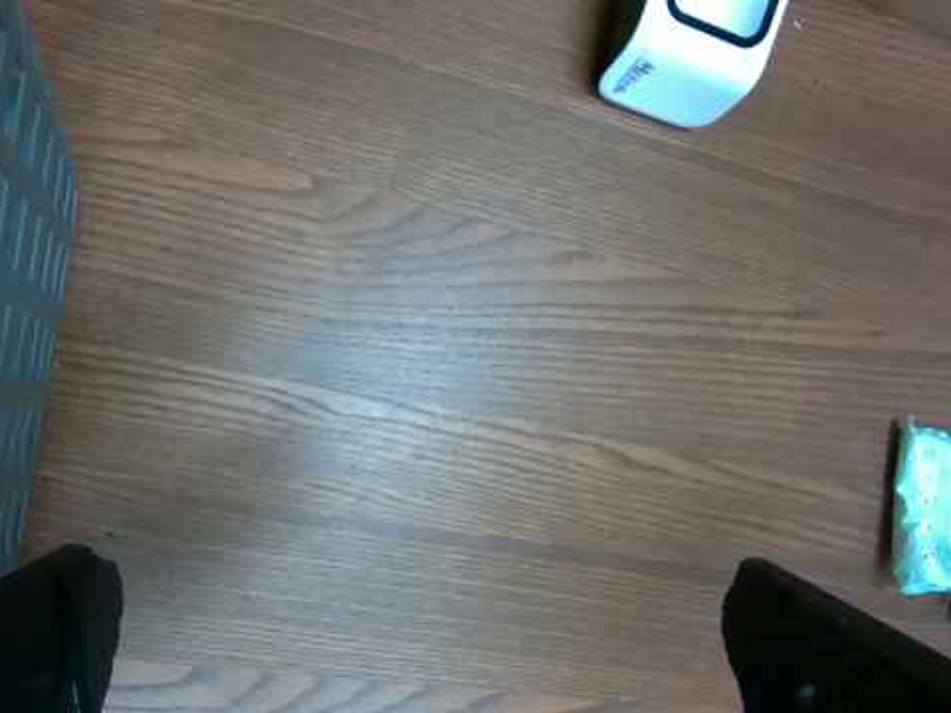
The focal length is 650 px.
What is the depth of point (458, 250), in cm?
40.2
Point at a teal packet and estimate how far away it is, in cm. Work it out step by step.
Position in the image: (944, 482)
Opposite edges: (944, 432), (944, 591)
Apparent size = 591 - 432 = 159 px
True size ≈ 11.2 cm
Depth = focal length · true size / apparent size = 650 · 11.2 / 159 = 45.8 cm
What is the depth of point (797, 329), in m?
0.464
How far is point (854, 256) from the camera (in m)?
0.482
